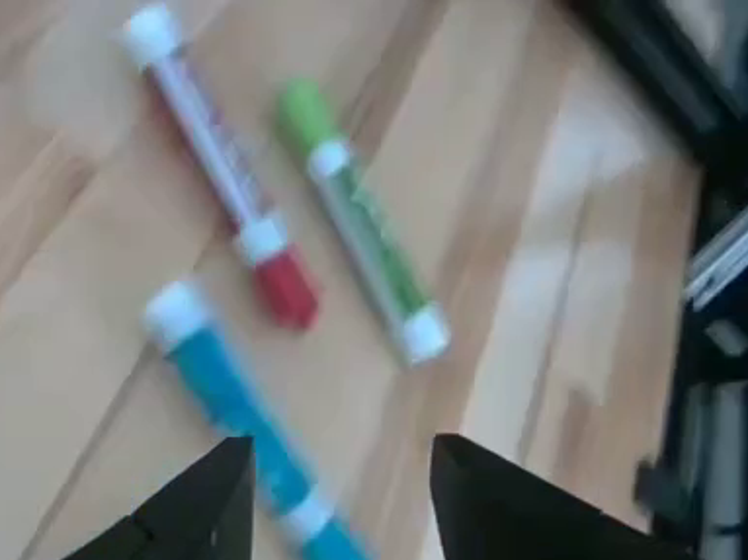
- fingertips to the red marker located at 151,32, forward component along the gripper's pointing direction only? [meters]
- Roughly 0.142 meters.
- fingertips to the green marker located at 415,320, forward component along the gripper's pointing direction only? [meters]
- Roughly 0.148 meters.
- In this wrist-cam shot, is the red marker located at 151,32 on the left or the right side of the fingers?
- That's left.
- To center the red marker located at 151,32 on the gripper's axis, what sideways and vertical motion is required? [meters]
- Shift 0.058 meters left and 0.086 meters up.
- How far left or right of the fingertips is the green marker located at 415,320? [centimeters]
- Approximately 3.9 centimeters right.
